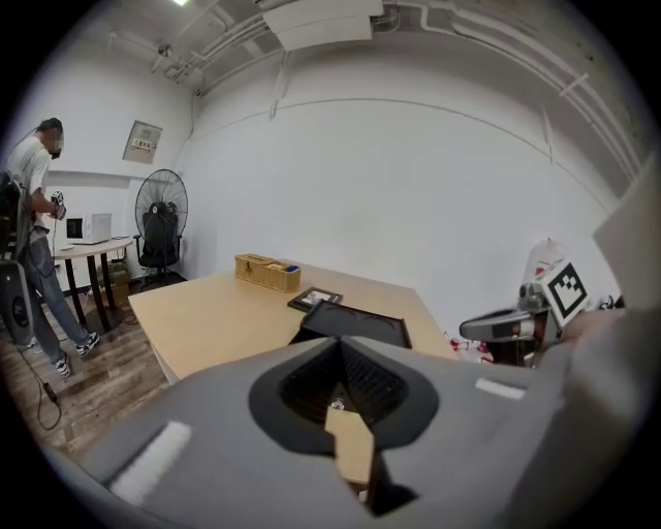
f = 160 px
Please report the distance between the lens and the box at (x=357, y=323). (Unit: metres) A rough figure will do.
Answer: 0.37m
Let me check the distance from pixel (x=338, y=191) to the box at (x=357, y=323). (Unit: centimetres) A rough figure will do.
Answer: 93cm
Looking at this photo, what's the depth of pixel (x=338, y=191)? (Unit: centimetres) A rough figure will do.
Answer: 103cm
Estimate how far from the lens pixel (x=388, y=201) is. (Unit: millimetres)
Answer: 946mm
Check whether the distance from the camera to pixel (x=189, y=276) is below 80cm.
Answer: no
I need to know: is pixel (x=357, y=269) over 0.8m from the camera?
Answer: yes
